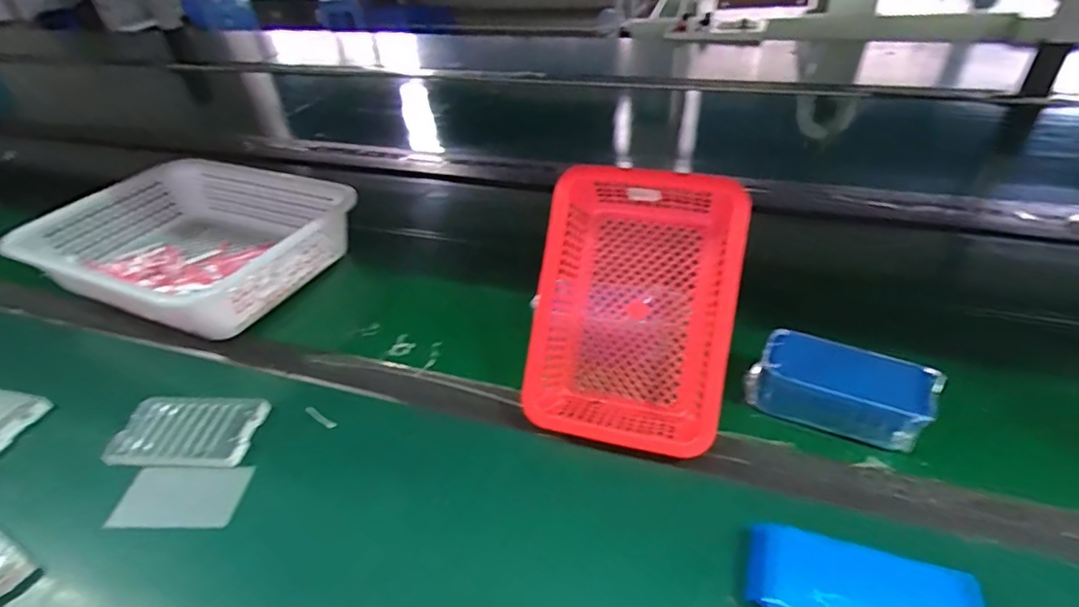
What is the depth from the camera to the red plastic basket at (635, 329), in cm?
47.9
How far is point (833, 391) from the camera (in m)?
0.44
